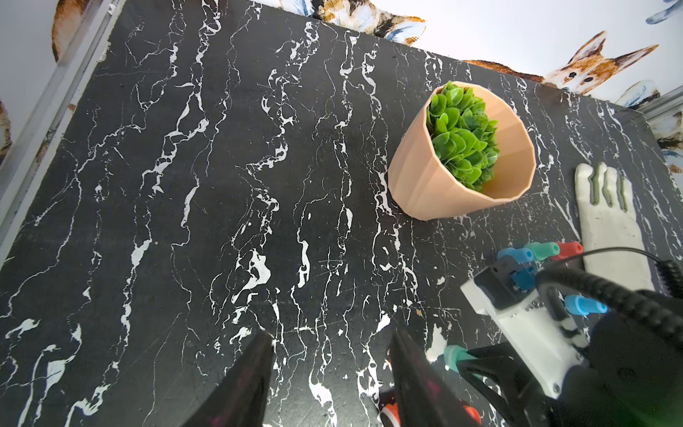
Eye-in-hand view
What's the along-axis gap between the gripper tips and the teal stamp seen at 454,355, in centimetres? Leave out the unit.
11.3
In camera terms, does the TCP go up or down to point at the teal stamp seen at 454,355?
down
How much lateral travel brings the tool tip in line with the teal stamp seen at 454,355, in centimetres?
right by 14.1
